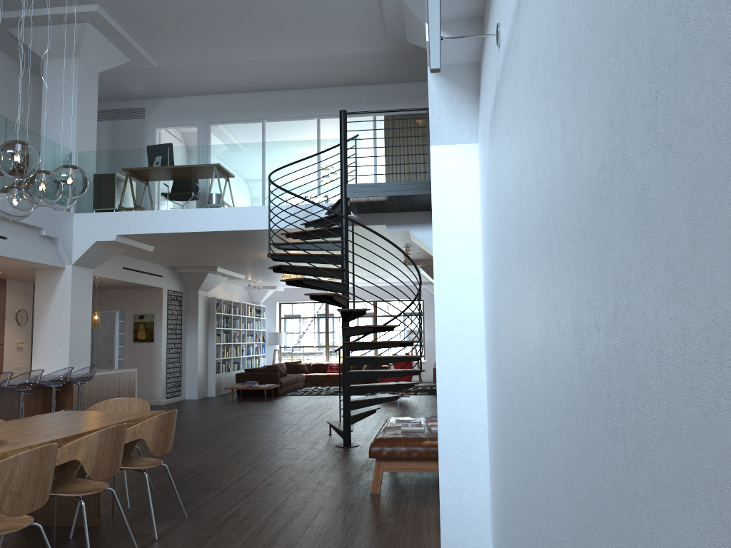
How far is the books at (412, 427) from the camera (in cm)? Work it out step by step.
Opposite edges: (400, 427), (424, 427)
Physical size ≈ 23.3 cm
Size in pixels = 424 − 400 = 24 px
Focal length ≈ 630 px
Depth = focal length × physical size ÷ size in pixels = 630 × 23.3 ÷ 24 = 611.6 cm
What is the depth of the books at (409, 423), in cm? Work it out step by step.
Opposite edges: (395, 423), (421, 422)
Physical size ≈ 26.2 cm
Size in pixels = √((421 − 395)² + (423 − 422)²) = 26 px
Depth = focal length × physical size ÷ size in pixels = 630 × 26.2 ÷ 26 = 634.8 cm
